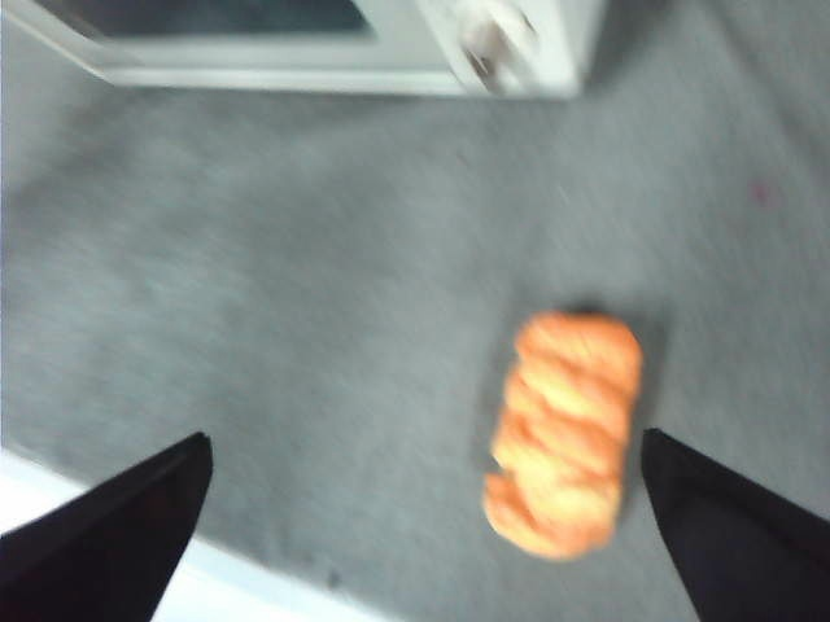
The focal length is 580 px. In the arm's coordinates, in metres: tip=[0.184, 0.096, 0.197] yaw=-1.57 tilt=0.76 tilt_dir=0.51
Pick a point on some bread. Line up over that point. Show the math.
Bread: pixel (564, 434)
Where the gripper would land: (569, 462)
Gap right in the image ≈ -0.001 m
Gap up in the image ≈ 0.012 m
Image right, in the arm's axes = (cos(yaw), sin(yaw)) = (cos(-1.57), sin(-1.57)) = (0.001, -1.000)
Image up, in the arm's axes = (-sin(yaw), cos(yaw)) = (1.000, 0.001)
Move = gap right × image right + gap up × image up = -0.001 × (0.001, -1.000) + 0.012 × (1.000, 0.001) = (0.012, 0.001) m
New position = tip + move = (0.184, 0.096) + (0.012, 0.001) = (0.196, 0.097) m
Length of the move = √(0.012² + 0.001²) = 0.012 m
Lined up to begin with (within 0.02 m)? 0.012 < 0.02, so yes
